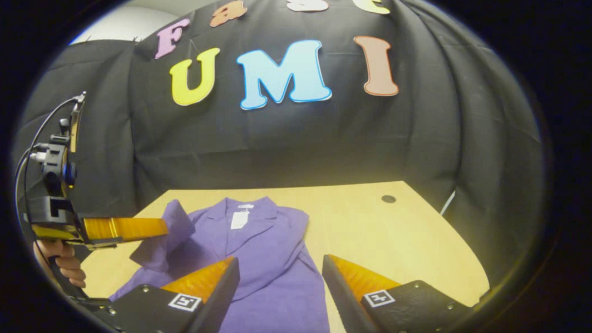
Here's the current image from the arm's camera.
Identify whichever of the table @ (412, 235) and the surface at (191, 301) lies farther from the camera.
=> The table @ (412, 235) is farther.
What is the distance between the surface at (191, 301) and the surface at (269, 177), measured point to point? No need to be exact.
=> approx 68 cm
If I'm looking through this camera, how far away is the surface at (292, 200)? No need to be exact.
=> That's 60 cm.
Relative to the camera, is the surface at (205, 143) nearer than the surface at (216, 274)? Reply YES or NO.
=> NO
